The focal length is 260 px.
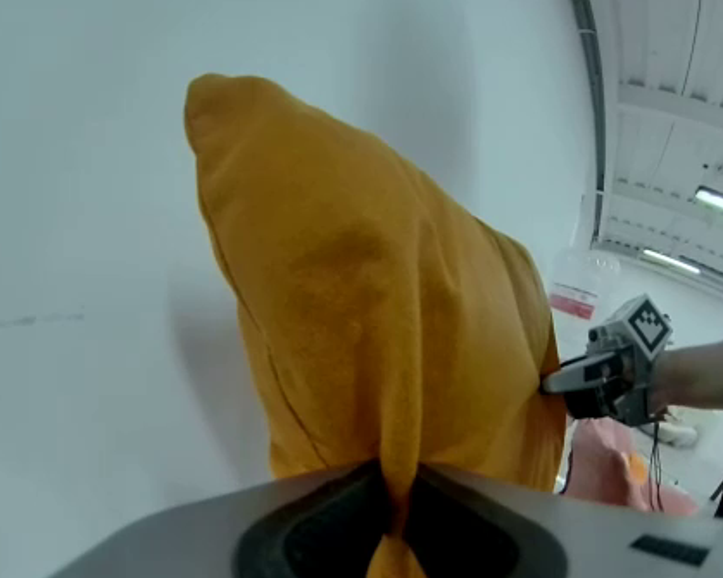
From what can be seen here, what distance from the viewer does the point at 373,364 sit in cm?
9.6

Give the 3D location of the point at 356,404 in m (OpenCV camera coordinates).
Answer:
(-0.003, 0.046, 0.098)

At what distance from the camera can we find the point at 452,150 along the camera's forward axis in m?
0.41

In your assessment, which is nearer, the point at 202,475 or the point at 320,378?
the point at 320,378

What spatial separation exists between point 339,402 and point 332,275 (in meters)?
0.05

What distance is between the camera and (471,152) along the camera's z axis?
1.465 feet

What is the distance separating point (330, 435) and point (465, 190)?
48.4 cm

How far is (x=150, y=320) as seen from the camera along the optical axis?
190 millimetres

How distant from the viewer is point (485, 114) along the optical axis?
0.45 m

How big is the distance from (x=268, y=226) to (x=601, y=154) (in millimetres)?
3475

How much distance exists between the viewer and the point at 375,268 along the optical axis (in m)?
0.10

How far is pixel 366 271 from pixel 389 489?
8.7 cm

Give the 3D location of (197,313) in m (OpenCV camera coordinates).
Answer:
(-0.148, 0.017, 0.219)

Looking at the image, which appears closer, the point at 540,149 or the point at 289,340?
the point at 289,340

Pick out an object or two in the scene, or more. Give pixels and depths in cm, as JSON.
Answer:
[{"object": "pillow", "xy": [373, 314], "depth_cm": 9.9}]

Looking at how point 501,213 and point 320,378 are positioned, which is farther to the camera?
point 501,213

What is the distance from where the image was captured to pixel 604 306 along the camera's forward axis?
2.401 feet

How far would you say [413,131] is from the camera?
0.34 metres
